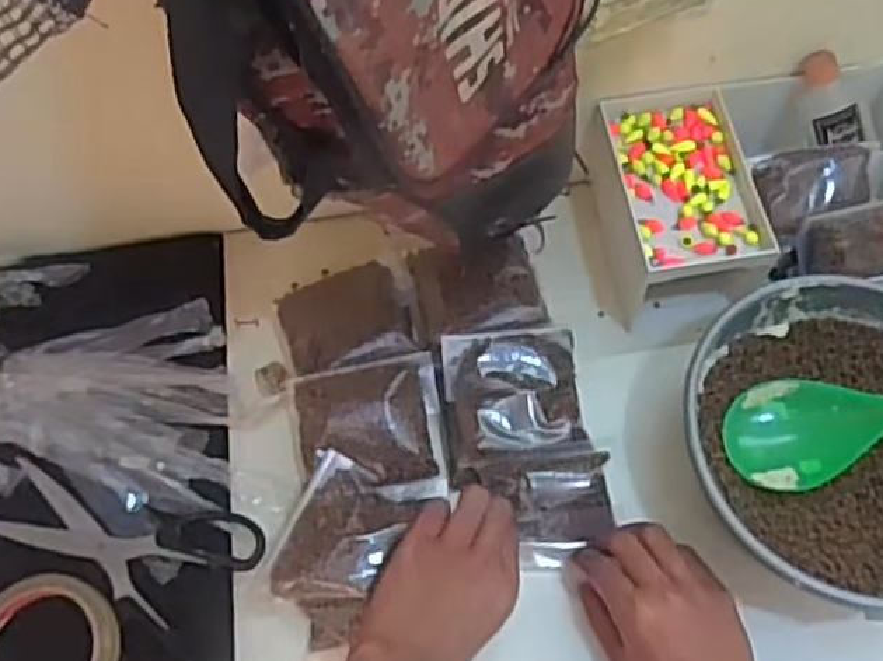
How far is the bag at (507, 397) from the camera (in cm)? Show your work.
Edge pixels: (444, 409), (578, 390)
True size ≈ 9.4 cm
Apparent size = √((578 - 444)² + (409 - 390)²) = 135 px
Focal length ≈ 950 px
Distance from the camera = focal length · true size / apparent size = 950 · 9.4 / 135 = 66.1 cm
